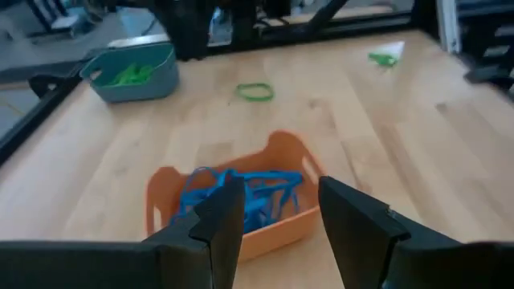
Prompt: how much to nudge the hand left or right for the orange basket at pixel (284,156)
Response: Right 17 millimeters

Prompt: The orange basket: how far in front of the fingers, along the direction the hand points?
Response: 163 millimeters

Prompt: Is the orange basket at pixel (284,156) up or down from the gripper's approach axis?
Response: Down

